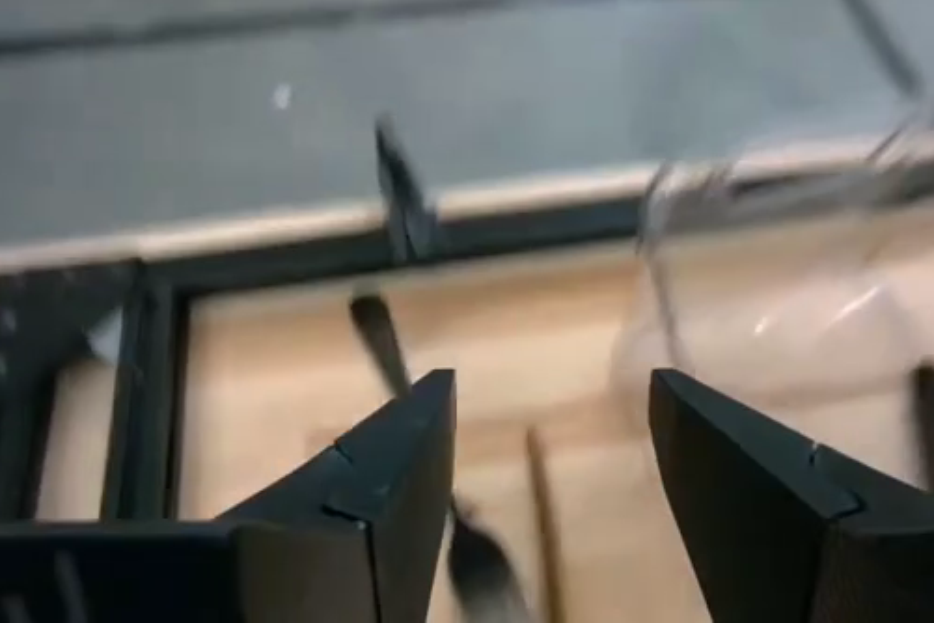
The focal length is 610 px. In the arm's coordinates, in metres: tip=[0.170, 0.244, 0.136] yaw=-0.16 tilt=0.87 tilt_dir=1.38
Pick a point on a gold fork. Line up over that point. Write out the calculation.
Gold fork: at (543, 510)
Going straight down, the gripper lands at: (521, 528)
Offset right in the picture ≈ 0.009 m
Offset up in the picture ≈ 0.007 m
Picture right, in the arm's axes = (cos(yaw), sin(yaw)) = (cos(-0.16), sin(-0.16)) = (0.987, -0.159)
Picture up, in the arm's axes = (-sin(yaw), cos(yaw)) = (0.159, 0.987)
Move = offset right × picture right + offset up × picture up = 0.009 × (0.987, -0.159) + 0.007 × (0.159, 0.987) = (0.010, 0.005) m
Target = tip + move = (0.170, 0.244) + (0.010, 0.005) = (0.180, 0.249) m
Distance to move = √(0.010² + 0.005²) = 0.011 m
Lined up before the move (within 0.02 m)? 0.011 < 0.02, so yes
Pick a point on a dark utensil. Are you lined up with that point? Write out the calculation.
Dark utensil: at (381, 332)
Going straight down, the gripper lands at: (521, 528)
Offset right in the picture ≈ -0.063 m
Offset up in the picture ≈ 0.084 m
Picture right, in the arm's axes = (cos(yaw), sin(yaw)) = (cos(-0.16), sin(-0.16)) = (0.987, -0.159)
Picture up, in the arm's axes = (-sin(yaw), cos(yaw)) = (0.159, 0.987)
Move = offset right × picture right + offset up × picture up = -0.063 × (0.987, -0.159) + 0.084 × (0.159, 0.987) = (-0.049, 0.093) m
Target = tip + move = (0.170, 0.244) + (-0.049, 0.093) = (0.121, 0.337) m
Distance to move = √((-0.049)² + 0.093²) = 0.105 m
Lined up (within 0.02 m)? 0.105 ≥ 0.02, so no
